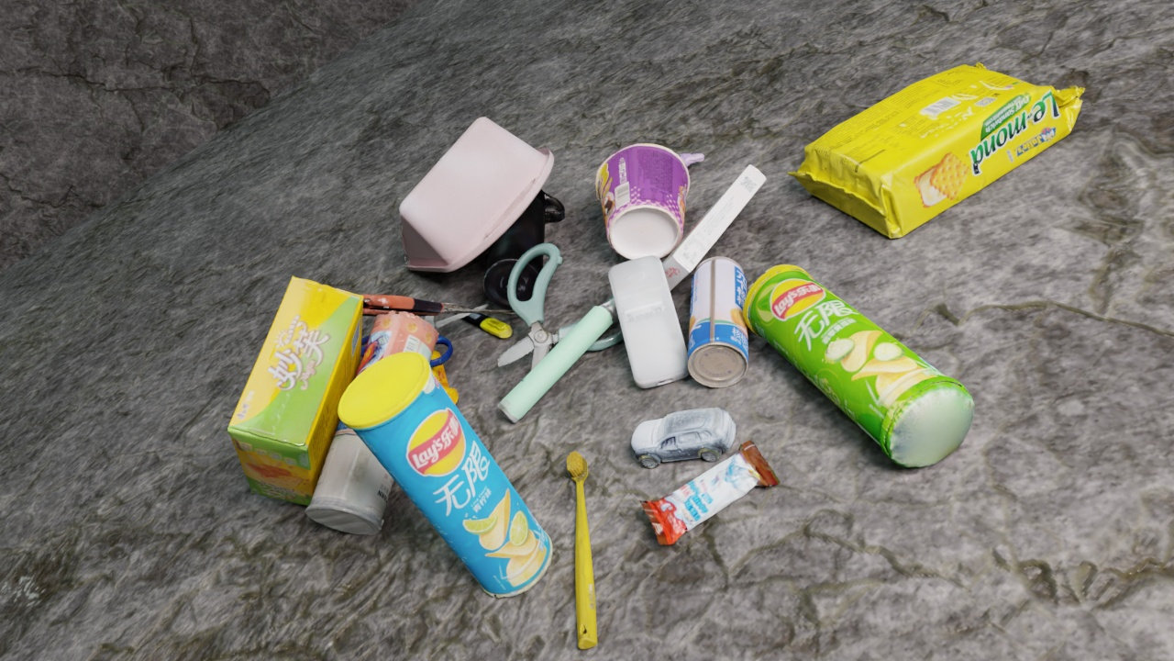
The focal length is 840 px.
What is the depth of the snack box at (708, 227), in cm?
89.2
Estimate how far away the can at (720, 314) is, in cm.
78.6
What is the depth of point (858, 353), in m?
0.629
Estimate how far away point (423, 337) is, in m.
0.968
